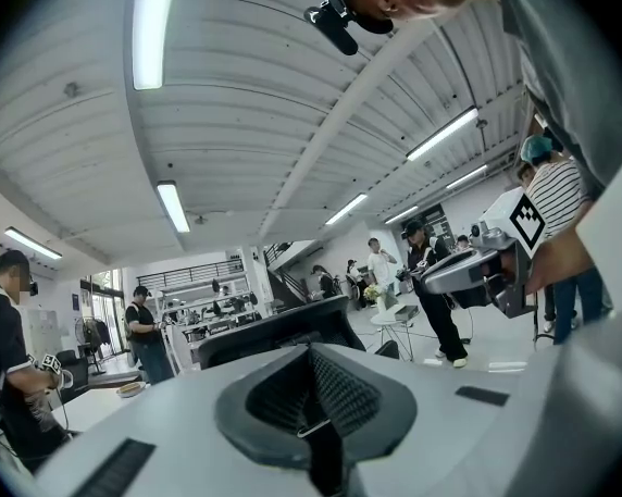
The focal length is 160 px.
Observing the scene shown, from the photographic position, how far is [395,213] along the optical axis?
483.9 cm

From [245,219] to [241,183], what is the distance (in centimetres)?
109.9

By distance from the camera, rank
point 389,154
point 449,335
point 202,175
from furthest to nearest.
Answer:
1. point 389,154
2. point 202,175
3. point 449,335

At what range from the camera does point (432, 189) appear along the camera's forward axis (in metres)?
3.943

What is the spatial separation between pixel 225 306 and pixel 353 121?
12.587 ft

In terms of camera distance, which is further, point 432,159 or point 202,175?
point 432,159

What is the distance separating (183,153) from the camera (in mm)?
1382

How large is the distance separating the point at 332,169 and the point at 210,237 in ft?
9.883

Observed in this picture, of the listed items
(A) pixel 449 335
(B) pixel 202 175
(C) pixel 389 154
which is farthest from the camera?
(C) pixel 389 154

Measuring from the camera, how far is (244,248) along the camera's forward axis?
385.5 cm

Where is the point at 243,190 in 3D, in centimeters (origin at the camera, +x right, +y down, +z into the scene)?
(-106.7, -92.6, 241.3)

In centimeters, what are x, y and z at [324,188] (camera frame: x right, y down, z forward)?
(26.5, -116.1, 308.2)

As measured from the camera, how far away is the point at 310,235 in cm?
449.6

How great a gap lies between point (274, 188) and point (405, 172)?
266.9cm

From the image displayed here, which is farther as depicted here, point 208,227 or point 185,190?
point 208,227

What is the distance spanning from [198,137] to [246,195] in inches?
50.29

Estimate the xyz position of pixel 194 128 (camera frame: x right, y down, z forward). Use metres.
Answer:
(-1.117, -1.189, 1.191)

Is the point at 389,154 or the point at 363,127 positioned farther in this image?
the point at 389,154

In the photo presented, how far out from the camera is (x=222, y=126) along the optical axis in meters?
1.315

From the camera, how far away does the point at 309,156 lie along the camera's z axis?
1.957 metres

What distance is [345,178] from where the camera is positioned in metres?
2.929

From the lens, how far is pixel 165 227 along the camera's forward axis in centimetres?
236.6

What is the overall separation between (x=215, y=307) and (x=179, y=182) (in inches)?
88.45
